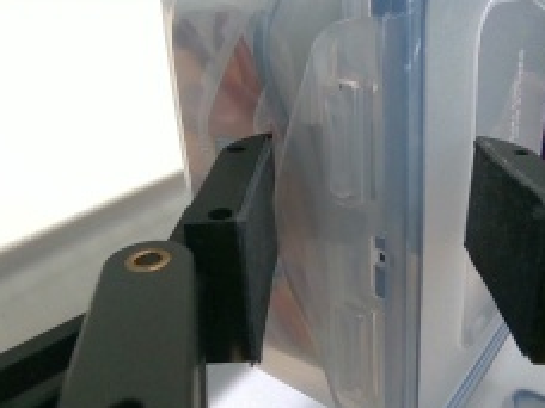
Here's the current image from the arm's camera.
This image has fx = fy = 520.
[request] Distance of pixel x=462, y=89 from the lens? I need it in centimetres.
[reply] approximately 12.9cm
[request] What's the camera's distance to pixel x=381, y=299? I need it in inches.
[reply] approximately 4.9in
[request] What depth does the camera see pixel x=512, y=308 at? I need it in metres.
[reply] approximately 0.092m
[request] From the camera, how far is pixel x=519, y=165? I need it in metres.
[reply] approximately 0.095m
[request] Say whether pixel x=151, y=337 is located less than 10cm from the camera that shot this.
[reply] yes
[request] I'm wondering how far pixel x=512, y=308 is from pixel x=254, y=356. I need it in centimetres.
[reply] approximately 4.8cm
